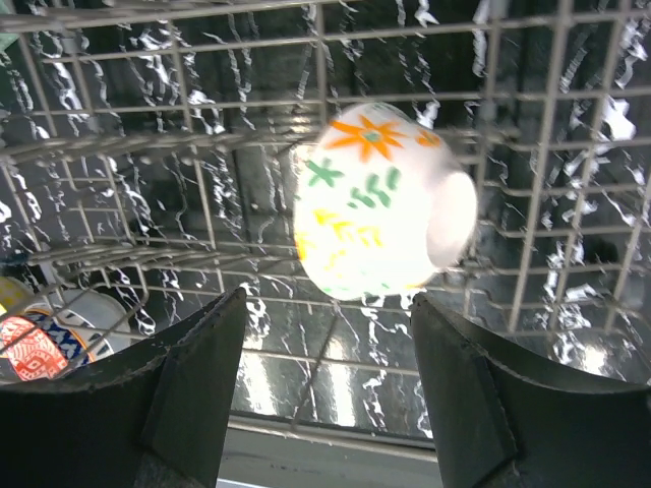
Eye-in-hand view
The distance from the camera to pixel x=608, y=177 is 28.8 cm.
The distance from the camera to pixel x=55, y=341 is 38.3 cm.
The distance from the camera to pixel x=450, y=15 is 26.6 cm.
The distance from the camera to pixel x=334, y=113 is 31.5 cm.
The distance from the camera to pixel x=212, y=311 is 11.7 cm.
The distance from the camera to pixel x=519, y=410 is 6.5 cm.
